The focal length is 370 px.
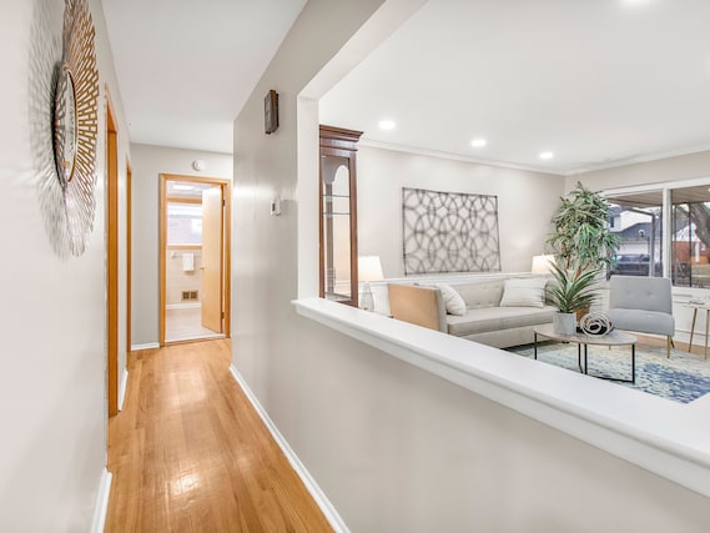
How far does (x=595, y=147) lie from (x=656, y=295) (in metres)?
1.96

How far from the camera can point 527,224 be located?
19.1 ft

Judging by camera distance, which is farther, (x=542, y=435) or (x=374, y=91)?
(x=374, y=91)

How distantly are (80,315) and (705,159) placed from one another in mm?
6697

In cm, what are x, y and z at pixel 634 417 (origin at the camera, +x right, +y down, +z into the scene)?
(45, 25, 60)

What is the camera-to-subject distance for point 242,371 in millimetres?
3220

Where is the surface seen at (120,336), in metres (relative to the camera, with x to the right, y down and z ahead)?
(-1.89, 0.56, 2.94)

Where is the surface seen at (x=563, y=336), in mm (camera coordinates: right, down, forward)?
(1765, 593, 3141)

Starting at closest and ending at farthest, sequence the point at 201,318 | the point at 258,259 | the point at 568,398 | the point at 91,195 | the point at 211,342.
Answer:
the point at 568,398
the point at 91,195
the point at 258,259
the point at 211,342
the point at 201,318

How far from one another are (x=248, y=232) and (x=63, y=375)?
6.52ft

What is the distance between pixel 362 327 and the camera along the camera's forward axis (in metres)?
1.32

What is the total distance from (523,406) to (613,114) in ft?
13.2

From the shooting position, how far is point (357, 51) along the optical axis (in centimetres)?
155

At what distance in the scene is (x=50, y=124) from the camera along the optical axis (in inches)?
35.8

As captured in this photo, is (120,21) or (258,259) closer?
(120,21)

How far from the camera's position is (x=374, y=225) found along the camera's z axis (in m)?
4.55

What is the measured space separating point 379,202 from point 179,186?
3949 mm

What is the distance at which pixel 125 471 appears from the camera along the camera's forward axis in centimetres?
202

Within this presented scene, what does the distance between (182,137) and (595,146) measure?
5.03 m

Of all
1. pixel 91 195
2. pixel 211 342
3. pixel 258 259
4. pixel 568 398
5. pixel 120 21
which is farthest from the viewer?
pixel 211 342

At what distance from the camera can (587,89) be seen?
3.07 meters

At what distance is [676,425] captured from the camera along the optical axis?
0.57 m

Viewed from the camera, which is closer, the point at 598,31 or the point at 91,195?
the point at 91,195
